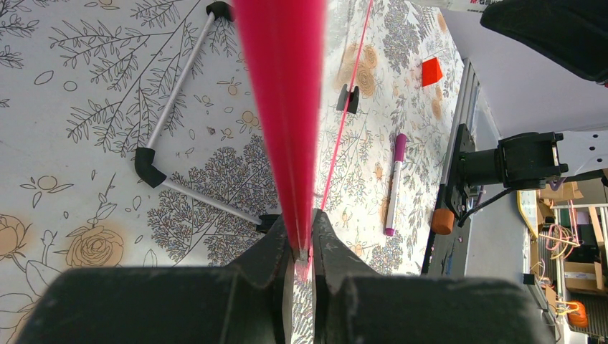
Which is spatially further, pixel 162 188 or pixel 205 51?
pixel 205 51

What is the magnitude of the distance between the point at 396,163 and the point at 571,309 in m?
3.549

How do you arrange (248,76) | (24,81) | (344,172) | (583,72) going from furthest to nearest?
(344,172)
(248,76)
(583,72)
(24,81)

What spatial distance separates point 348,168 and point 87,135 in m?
0.241

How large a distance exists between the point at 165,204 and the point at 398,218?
0.296 meters

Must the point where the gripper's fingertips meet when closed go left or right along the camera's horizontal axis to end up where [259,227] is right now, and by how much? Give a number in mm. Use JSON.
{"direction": "left", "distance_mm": 35}

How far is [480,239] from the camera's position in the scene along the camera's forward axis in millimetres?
602

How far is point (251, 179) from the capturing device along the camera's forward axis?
0.248 metres

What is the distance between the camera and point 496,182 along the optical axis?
20.59 inches

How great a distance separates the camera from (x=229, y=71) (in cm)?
24.7

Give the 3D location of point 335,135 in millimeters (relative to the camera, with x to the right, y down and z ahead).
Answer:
(32, -42, 332)

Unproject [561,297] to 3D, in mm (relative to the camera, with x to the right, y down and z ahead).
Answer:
(2431, 1157, 2896)

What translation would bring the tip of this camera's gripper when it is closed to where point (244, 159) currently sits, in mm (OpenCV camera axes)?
(-47, -31, 97)

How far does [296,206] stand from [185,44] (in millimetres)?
199

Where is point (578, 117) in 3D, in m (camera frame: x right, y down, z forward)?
(0.656, -0.138, 0.732)

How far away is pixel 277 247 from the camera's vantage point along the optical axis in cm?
9.4

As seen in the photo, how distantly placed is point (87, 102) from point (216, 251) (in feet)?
0.404

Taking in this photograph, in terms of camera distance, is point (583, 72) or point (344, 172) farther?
point (344, 172)

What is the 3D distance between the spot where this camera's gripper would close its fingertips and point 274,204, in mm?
116

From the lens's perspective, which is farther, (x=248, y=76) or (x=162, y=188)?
(x=248, y=76)

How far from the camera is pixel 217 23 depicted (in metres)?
0.244

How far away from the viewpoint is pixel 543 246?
3.225m

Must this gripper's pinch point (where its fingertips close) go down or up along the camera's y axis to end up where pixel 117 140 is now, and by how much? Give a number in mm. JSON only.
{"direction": "up", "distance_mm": 39}

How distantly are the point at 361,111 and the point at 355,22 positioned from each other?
0.118m

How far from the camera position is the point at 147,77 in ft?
0.659

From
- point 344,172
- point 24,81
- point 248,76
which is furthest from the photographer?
point 344,172

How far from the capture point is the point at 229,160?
23.6cm
